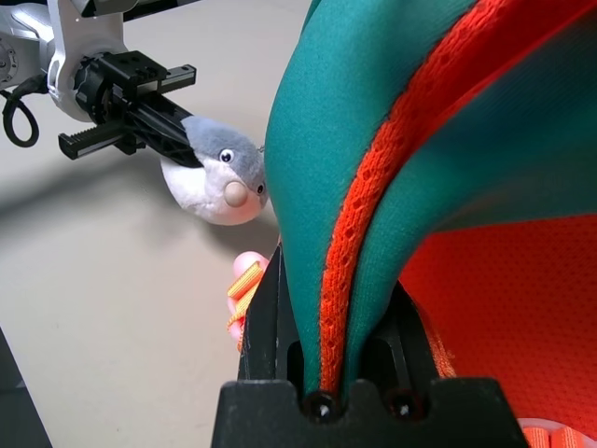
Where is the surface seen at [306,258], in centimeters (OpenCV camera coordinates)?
(0.3, 0.7, 7.0)

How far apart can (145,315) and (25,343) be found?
80 mm

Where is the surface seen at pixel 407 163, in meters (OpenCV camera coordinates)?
(0.019, -0.010, 0.062)

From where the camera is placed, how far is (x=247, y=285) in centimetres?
19.1

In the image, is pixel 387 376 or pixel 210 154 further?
pixel 210 154

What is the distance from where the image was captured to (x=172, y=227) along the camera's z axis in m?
0.319

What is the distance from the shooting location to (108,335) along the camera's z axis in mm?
251

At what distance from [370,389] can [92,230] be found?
31.9 cm

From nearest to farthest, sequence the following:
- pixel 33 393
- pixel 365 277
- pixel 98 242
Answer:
pixel 365 277, pixel 33 393, pixel 98 242

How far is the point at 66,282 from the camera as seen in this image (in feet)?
0.922

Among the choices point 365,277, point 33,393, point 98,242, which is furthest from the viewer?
point 98,242

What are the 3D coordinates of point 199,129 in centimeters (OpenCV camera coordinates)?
(-6.1, -6.1, 24.2)

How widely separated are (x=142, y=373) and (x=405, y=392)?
8.57 inches

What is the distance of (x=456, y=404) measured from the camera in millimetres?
57

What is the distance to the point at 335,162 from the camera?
6.4 centimetres

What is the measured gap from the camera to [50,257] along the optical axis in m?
0.298

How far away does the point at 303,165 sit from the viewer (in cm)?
6.8

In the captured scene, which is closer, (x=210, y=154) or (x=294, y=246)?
(x=294, y=246)

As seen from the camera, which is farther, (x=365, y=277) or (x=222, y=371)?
(x=222, y=371)

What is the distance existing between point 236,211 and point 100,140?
108 mm

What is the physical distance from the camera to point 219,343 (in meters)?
0.248

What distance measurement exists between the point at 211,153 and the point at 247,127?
0.198 meters

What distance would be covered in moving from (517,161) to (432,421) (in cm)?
4.5
